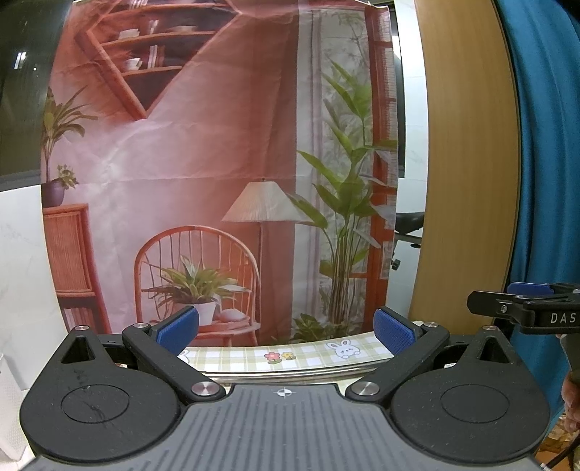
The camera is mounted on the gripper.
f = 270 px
Say the depth of the checked tablecloth at (308, 353). Round it. Answer: 69 cm
how far between the backdrop at (225, 174) and the wooden panel at (468, 163)
Round it. Answer: 73 cm
Pixel (406, 296) further away than the wooden panel at (468, 163)? Yes or no? Answer: yes
